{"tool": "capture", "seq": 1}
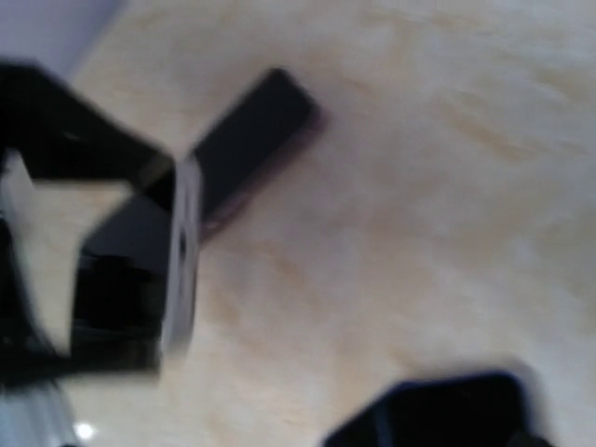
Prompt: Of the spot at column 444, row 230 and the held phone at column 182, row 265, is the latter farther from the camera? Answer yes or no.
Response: no

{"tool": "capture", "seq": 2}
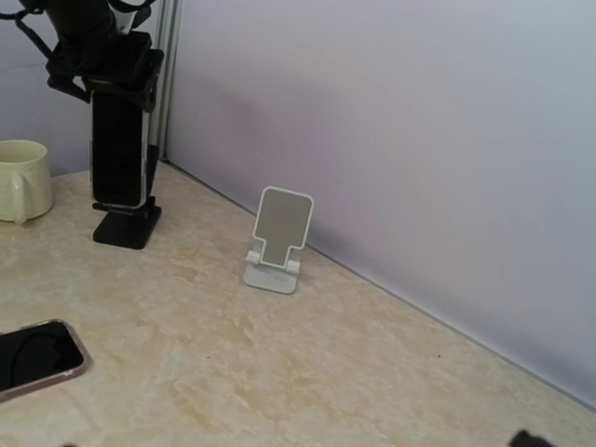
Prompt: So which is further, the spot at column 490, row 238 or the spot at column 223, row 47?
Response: spot at column 223, row 47

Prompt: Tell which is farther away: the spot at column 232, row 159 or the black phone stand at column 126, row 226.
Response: spot at column 232, row 159

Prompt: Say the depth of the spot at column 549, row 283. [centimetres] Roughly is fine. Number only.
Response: 52

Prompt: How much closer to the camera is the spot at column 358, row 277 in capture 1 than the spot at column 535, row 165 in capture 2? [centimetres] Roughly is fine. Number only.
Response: 23

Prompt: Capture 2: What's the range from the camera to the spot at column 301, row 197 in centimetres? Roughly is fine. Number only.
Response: 58

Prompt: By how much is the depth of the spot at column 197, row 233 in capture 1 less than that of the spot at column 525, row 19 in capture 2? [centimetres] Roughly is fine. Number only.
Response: 31

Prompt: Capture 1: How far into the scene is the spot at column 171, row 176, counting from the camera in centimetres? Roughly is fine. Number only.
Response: 18

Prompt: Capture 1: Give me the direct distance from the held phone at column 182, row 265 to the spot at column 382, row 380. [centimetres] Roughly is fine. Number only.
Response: 14

